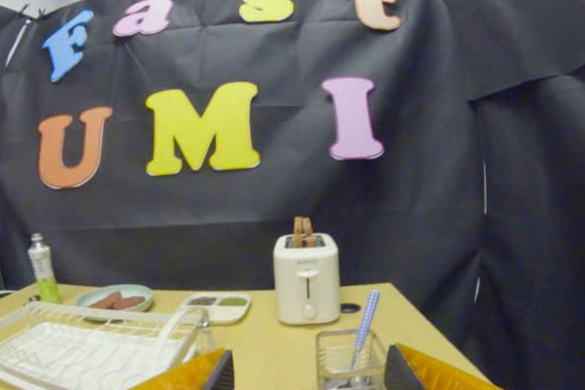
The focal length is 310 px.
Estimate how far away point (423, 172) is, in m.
0.941
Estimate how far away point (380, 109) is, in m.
0.900
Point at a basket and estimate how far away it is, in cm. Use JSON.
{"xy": [69, 352], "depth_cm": 36.8}
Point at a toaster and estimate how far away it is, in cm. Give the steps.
Location: (306, 265)
Edges: (275, 280), (338, 277)
Size in the image = √((338 - 275)² + (280 - 277)²) = 63 px
True size ≈ 11.7 cm
Depth = focal length × true size / size in the image = 310 × 11.7 / 63 = 57.6 cm
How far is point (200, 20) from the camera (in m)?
0.786
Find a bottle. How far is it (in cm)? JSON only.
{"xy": [51, 292], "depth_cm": 57.8}
